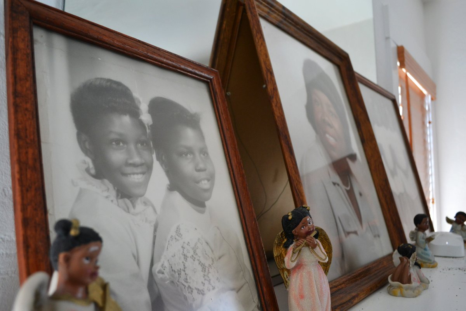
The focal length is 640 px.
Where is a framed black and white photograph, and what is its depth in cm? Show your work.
Pixel: (327, 153)
Endpoints: (262, 18), (365, 264)
Apparent size = sqrt((365 - 262)^2 + (264 - 18)^2) = 267 px
Actual size: about 27.3 cm
Depth = focal length * actual size / apparent size = 640 * 27.3 / 267 = 65.4 cm
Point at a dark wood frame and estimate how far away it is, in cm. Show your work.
Pixel: (404, 137)
Endpoints: (358, 74), (432, 230)
Apparent size = sqrt((432 - 358)^2 + (230 - 74)^2) = 173 px
Actual size: about 25.6 cm
Depth = focal length * actual size / apparent size = 640 * 25.6 / 173 = 94.7 cm
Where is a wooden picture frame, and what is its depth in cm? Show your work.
Pixel: (395, 152)
Endpoints: (361, 75), (431, 231)
Apparent size = sqrt((431 - 361)^2 + (231 - 75)^2) = 171 px
Actual size: about 23.6 cm
Depth = focal length * actual size / apparent size = 640 * 23.6 / 171 = 88.3 cm
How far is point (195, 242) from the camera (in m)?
0.489
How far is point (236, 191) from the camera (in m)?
0.530
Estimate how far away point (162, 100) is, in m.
0.509
